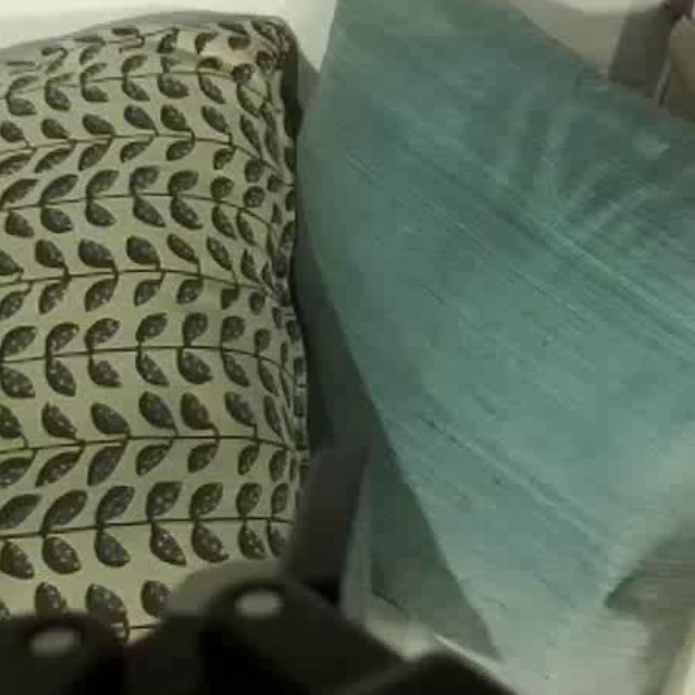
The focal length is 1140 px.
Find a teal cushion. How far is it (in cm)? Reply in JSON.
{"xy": [608, 307], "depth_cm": 53.5}
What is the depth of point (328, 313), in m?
0.626
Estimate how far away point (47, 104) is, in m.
0.598
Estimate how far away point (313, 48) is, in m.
0.680
